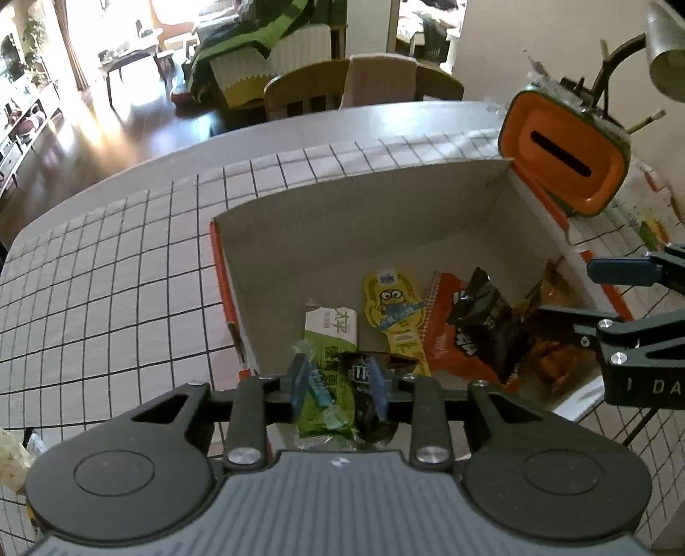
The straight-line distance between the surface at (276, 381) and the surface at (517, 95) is 17.2 inches.
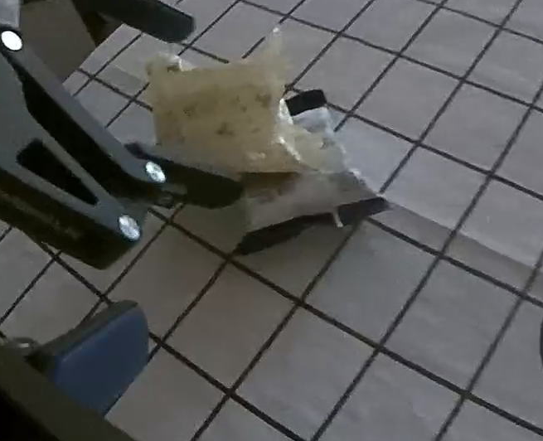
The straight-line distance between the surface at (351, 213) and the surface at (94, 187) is 4.7 inches.
